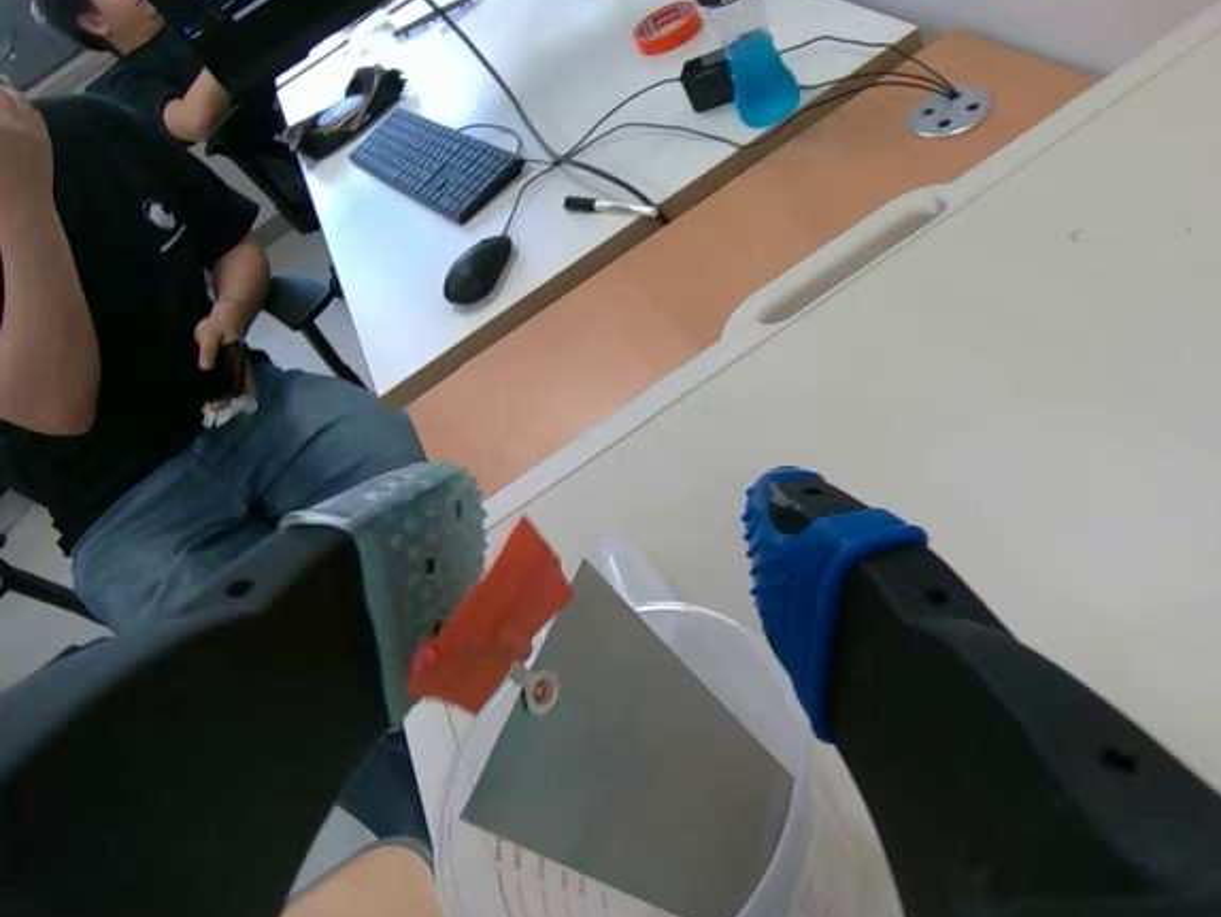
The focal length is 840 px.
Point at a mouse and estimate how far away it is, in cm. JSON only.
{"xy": [479, 269], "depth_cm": 90.2}
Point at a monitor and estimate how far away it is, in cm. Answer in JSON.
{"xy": [252, 24], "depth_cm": 106.0}
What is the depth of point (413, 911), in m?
0.515
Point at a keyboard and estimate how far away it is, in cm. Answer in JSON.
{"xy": [447, 169], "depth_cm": 108.8}
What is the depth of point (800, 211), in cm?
79.2
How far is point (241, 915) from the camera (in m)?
0.070
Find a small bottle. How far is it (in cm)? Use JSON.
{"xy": [739, 5], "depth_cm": 80.0}
